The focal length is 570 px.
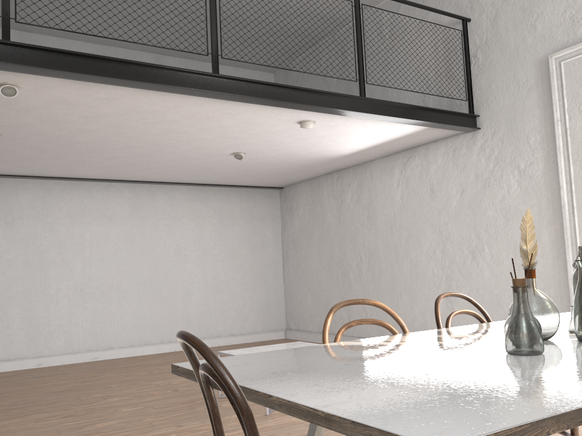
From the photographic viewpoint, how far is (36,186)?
7.46 meters

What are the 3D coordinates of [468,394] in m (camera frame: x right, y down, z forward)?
(0.35, 0.35, 1.12)

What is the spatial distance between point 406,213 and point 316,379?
568cm

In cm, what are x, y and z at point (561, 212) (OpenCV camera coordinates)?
(246, -5, 514)

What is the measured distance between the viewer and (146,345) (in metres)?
7.97

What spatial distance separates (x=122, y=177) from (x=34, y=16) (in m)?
2.27

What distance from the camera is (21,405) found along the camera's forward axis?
496cm

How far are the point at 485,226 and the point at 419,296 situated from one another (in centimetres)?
126

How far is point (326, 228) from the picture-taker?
27.1 ft

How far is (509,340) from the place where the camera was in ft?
5.16

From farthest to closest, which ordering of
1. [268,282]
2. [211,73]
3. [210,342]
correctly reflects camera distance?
[268,282] > [210,342] > [211,73]

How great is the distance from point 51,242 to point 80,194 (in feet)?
2.49

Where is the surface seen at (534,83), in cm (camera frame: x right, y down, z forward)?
(232, -128, 540)

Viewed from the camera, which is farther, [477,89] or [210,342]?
[210,342]

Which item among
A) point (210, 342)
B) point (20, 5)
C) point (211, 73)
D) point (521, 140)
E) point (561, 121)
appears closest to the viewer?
point (211, 73)

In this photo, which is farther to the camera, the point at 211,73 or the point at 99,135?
the point at 99,135

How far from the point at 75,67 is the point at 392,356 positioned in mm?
3149

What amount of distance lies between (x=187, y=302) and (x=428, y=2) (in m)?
5.21

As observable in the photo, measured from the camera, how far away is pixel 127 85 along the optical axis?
161 inches

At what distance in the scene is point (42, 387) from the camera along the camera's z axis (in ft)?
18.9

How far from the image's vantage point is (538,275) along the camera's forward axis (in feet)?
17.5

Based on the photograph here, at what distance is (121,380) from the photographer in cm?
594
